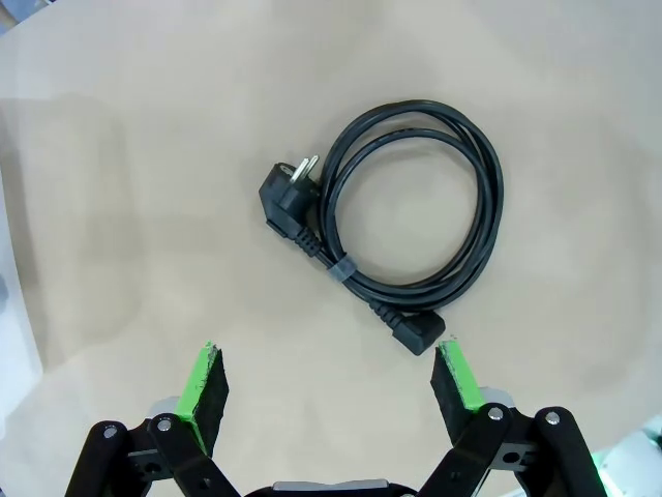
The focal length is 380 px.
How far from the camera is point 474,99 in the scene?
26.4 cm

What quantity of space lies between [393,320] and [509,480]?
25.0 cm

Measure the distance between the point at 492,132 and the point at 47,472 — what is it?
58.4 centimetres

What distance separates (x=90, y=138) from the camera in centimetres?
25.4

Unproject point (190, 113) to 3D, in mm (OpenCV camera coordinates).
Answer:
(-105, -108, 256)

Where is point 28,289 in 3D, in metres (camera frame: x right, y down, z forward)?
(-0.280, 0.031, 0.268)

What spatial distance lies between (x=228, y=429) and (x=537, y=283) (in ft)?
0.963

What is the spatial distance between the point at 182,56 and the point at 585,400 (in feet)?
1.624

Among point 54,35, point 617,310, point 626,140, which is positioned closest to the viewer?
point 54,35

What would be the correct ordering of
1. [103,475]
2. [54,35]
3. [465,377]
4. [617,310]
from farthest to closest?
[617,310] > [54,35] > [465,377] > [103,475]

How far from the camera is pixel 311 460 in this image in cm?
30.1

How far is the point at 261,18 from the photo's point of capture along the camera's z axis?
24.8 cm

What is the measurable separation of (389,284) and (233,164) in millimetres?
147

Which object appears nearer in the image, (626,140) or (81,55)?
(81,55)

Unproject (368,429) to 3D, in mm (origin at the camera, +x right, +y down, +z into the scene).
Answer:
(33, 148, 299)

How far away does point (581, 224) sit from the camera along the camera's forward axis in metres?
0.282

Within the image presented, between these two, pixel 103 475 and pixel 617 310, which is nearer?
pixel 103 475

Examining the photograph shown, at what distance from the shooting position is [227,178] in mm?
265

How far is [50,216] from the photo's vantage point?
0.260m

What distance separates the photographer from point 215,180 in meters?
0.265

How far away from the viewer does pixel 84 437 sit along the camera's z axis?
0.290 metres

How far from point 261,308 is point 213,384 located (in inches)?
6.00
